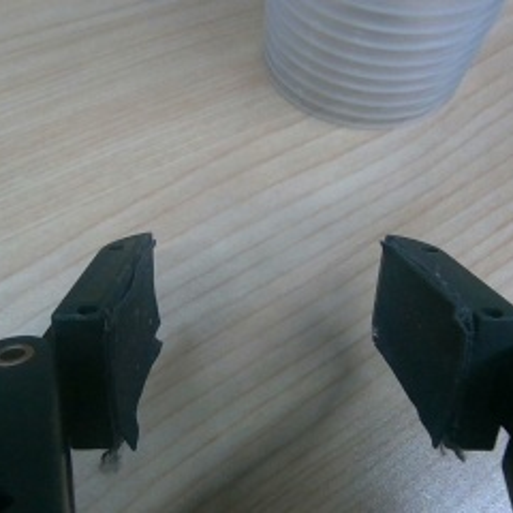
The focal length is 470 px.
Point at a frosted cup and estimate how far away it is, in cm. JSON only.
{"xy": [366, 58], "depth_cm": 13.7}
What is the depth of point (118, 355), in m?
0.07
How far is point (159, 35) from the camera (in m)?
0.17
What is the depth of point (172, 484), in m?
0.10
